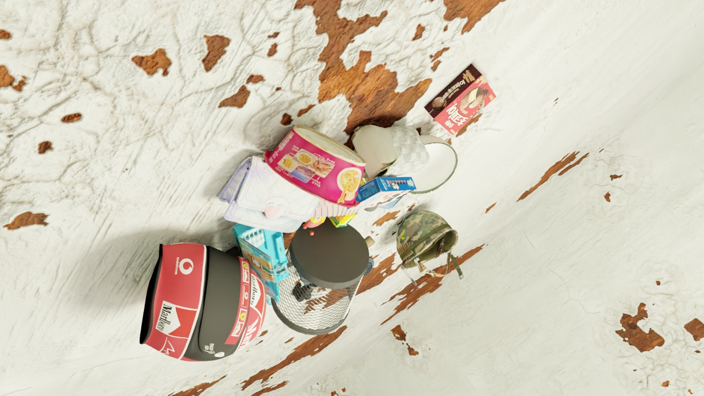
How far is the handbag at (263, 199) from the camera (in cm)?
91.4
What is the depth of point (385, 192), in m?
1.00
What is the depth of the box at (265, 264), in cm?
105.0
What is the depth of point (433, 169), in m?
1.16
